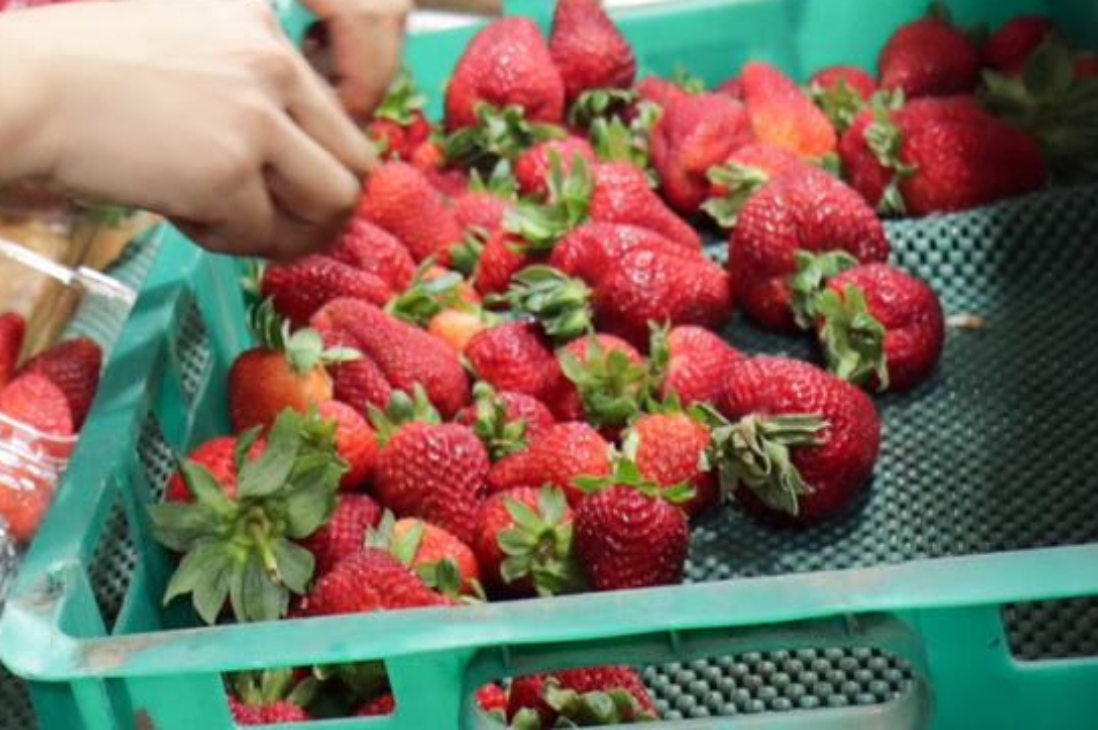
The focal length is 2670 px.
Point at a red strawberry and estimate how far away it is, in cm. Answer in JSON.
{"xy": [937, 156], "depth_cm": 87.7}
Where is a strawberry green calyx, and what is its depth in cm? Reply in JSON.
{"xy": [251, 527], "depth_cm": 76.0}
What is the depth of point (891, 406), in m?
0.824
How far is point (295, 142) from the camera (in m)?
0.656
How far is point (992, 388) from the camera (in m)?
0.818
